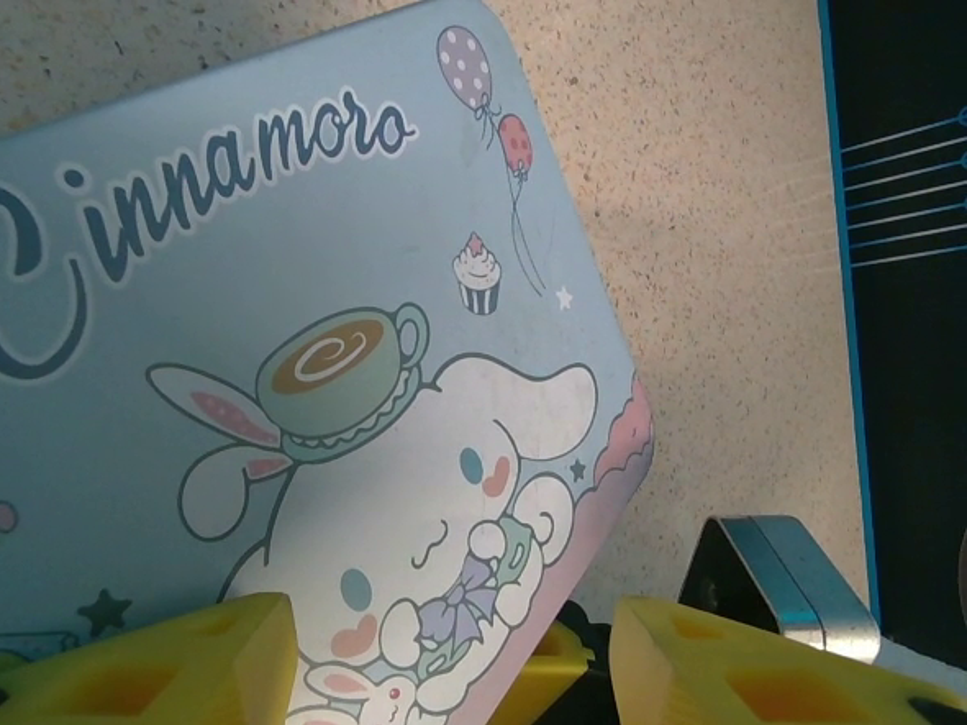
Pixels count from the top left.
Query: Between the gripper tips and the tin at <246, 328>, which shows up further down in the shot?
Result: The gripper tips
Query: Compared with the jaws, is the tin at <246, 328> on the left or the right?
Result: Left
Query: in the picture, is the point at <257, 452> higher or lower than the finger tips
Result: Higher
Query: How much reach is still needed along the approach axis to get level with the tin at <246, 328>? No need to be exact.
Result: Roughly 2 cm
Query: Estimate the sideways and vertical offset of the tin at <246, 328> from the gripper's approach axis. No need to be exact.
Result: Left: 3 cm; up: 4 cm
